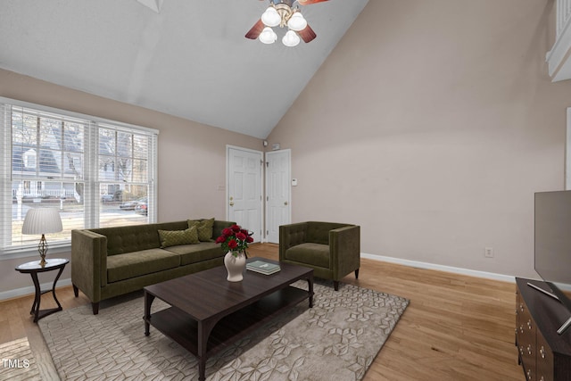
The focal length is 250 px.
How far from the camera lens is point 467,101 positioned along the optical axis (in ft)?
12.0

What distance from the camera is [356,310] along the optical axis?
252 cm

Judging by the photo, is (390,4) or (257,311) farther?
(390,4)

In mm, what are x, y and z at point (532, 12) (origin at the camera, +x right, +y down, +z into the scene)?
(3158, -2284, 3199)

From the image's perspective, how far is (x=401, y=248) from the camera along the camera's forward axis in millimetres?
4207

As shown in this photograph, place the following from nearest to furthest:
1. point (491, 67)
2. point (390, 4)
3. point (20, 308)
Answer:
point (20, 308) → point (491, 67) → point (390, 4)

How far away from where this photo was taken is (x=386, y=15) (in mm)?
4301

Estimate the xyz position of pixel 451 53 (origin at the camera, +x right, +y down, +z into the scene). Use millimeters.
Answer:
(2502, -2066, 3758)

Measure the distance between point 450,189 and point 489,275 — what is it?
4.20ft

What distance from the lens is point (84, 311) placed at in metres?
2.53

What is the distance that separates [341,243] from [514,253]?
2.42 m

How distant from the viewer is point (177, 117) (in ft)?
14.5

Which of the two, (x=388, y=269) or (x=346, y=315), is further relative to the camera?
(x=388, y=269)

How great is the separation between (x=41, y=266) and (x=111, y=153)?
1.80 metres

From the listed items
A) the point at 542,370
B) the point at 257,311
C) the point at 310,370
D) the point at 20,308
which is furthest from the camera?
the point at 20,308

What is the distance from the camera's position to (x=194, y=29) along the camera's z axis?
3.33m

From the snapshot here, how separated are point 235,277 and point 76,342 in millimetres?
1333

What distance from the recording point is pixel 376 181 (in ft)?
14.6

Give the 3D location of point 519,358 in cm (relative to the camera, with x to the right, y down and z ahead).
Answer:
(167, 120, 179)

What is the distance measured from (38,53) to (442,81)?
5.28 meters

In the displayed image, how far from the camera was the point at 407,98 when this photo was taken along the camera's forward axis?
4137 mm

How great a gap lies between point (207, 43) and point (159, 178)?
7.32ft

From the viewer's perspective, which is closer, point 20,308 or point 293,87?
point 20,308
